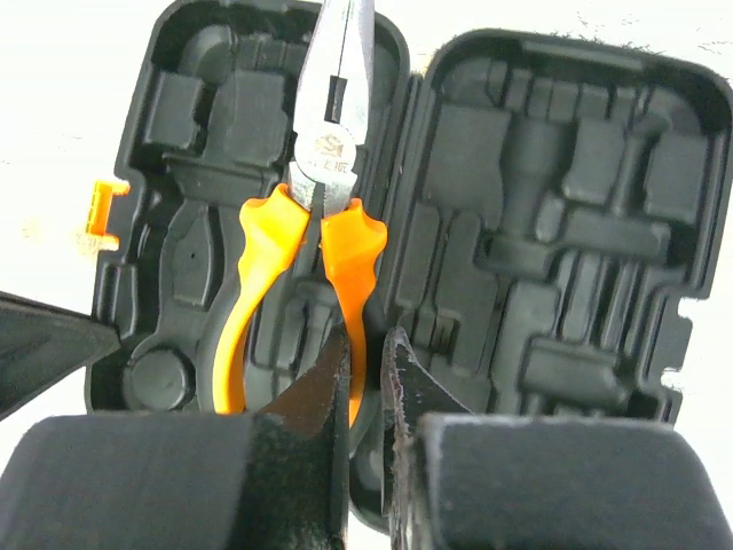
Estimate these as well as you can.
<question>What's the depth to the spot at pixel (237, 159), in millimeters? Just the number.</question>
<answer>244</answer>
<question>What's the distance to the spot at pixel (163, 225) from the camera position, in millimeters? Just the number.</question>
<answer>245</answer>
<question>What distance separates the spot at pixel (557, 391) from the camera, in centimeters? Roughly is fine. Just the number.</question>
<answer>22</answer>
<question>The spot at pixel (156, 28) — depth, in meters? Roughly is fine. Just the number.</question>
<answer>0.24</answer>
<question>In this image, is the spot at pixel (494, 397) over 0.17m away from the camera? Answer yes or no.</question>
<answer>yes</answer>
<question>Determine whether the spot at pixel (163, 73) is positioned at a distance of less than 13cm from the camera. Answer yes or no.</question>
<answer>no</answer>
